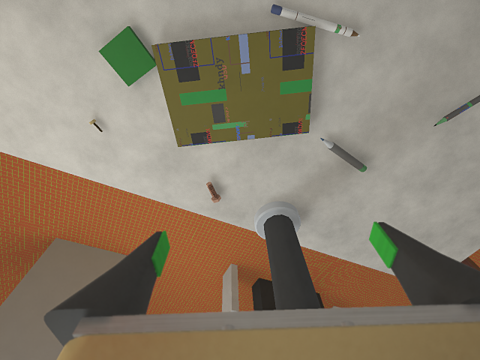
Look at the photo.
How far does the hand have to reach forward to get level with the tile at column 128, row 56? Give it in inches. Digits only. 10.1
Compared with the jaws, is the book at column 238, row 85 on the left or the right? left
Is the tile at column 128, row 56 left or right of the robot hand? left
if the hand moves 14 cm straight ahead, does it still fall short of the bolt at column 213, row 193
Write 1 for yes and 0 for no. 1
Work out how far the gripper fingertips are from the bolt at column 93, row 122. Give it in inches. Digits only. 13.6
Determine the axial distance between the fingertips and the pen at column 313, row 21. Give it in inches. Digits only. 10.3
